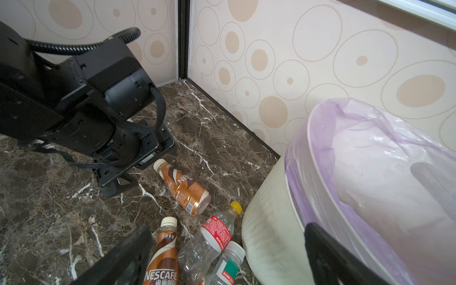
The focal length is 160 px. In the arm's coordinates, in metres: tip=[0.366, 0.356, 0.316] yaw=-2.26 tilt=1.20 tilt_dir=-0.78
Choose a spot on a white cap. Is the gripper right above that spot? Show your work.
White cap: pixel (233, 246)
Going straight down, the gripper lands at: (193, 272)
Gap right in the picture ≈ 0.073 m
Gap up in the picture ≈ 0.038 m
Picture right, in the arm's axes = (cos(yaw), sin(yaw)) = (cos(-2.26), sin(-2.26)) = (-0.636, -0.772)
Picture up, in the arm's axes = (-sin(yaw), cos(yaw)) = (0.772, -0.636)
Move = gap right * picture right + gap up * picture up = 0.073 * (-0.636, -0.772) + 0.038 * (0.772, -0.636) = (-0.017, -0.081) m
New position = tip + move = (0.366, 0.356) + (-0.017, -0.081) = (0.349, 0.275) m
Distance to move = sqrt((-0.017)^2 + (-0.081)^2) = 0.083 m
Lined up (within 0.02 m)? 0.083 >= 0.02, so no
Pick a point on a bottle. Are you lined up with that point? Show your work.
Bottle: pixel (192, 196)
Going straight down, the gripper lands at: (193, 272)
Gap right in the picture ≈ -0.019 m
Gap up in the picture ≈ 0.119 m
Picture right, in the arm's axes = (cos(yaw), sin(yaw)) = (cos(-2.26), sin(-2.26)) = (-0.636, -0.772)
Picture up, in the arm's axes = (-sin(yaw), cos(yaw)) = (0.772, -0.636)
Move = gap right * picture right + gap up * picture up = -0.019 * (-0.636, -0.772) + 0.119 * (0.772, -0.636) = (0.104, -0.061) m
New position = tip + move = (0.366, 0.356) + (0.104, -0.061) = (0.470, 0.295) m
Distance to move = sqrt(0.104^2 + (-0.061)^2) = 0.121 m
Lined up (within 0.02 m)? 0.121 >= 0.02, so no
